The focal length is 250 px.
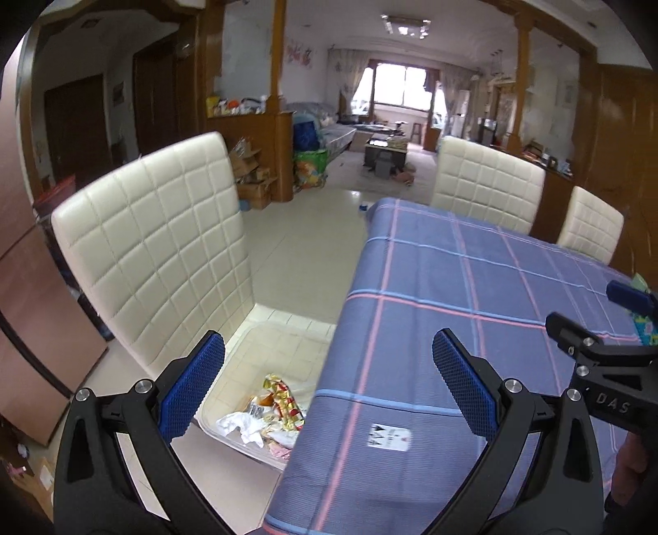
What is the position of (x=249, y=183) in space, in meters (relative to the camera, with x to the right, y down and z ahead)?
(-0.704, -0.728, 2.134)

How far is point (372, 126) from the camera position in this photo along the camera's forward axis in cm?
480.8

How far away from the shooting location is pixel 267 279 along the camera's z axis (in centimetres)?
152.3

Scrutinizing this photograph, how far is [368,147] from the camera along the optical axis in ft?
10.309

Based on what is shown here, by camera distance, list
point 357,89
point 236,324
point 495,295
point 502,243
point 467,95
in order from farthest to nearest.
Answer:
point 357,89
point 467,95
point 236,324
point 502,243
point 495,295

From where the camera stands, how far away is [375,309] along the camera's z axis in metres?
0.351

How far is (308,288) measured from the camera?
1494mm

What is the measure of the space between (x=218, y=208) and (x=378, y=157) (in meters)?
3.031

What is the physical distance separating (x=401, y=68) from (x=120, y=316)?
625.3cm

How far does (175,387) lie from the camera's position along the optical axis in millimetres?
66

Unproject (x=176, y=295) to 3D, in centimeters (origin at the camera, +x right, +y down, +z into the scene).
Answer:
(-29.1, 5.9, 42.3)

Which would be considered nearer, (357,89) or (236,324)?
(236,324)

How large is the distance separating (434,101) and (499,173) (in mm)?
5396

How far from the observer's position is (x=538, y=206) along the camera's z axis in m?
0.620

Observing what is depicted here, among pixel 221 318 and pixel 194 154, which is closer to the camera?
pixel 194 154

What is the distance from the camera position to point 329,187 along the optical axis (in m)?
2.755

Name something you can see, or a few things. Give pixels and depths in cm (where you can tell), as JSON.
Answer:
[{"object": "clear plastic bin", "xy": [246, 341]}, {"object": "cream chair", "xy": [156, 246], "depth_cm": 36.3}]

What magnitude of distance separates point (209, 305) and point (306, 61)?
483.7 cm
